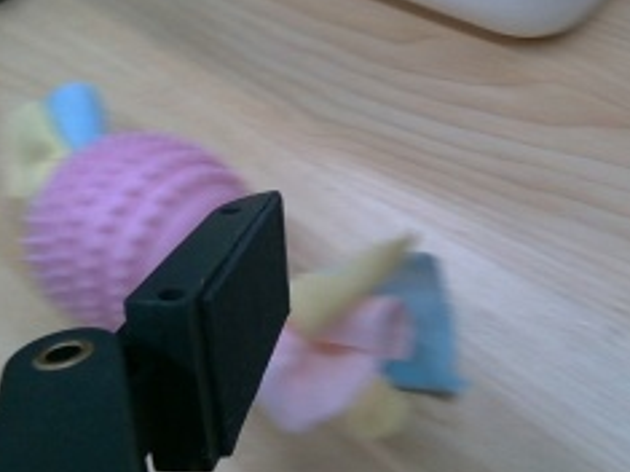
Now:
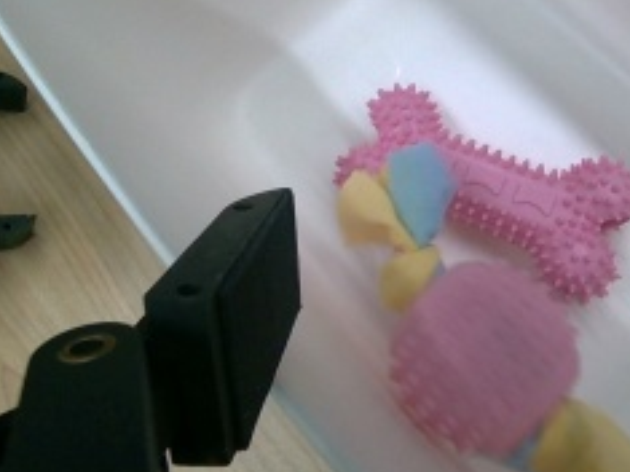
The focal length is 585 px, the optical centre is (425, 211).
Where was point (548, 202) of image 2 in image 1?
out of view
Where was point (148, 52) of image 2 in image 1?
out of view
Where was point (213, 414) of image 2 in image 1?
on the gripper
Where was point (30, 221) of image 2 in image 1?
out of view
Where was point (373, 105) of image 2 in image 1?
out of view
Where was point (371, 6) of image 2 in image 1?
out of view
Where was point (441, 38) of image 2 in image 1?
out of view
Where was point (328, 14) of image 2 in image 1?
out of view
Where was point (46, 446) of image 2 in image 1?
on the gripper
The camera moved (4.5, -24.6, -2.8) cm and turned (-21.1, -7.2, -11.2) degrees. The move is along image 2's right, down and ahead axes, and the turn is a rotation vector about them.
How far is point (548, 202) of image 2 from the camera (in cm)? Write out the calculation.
In image 1: out of view, so can't triangulate
Depth by eye ≈ 21.8 cm
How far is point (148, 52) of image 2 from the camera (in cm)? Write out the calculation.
In image 1: out of view, so can't triangulate
Depth by eye ≈ 21.6 cm
